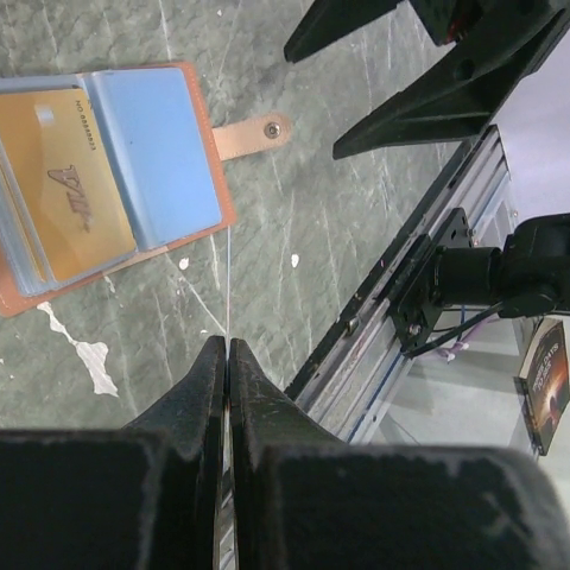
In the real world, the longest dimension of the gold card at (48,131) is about 9cm.
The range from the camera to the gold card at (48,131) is 22cm.
